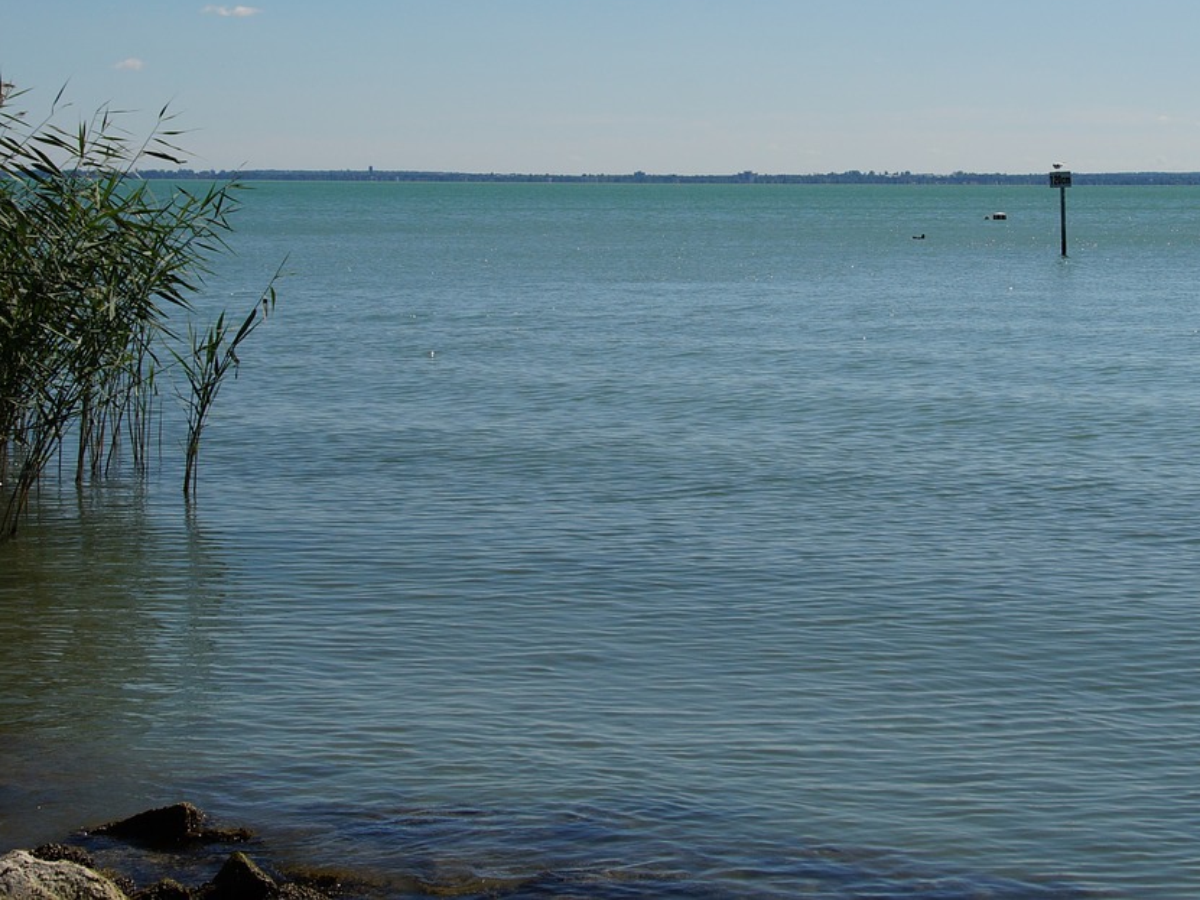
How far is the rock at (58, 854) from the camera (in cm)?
743.4
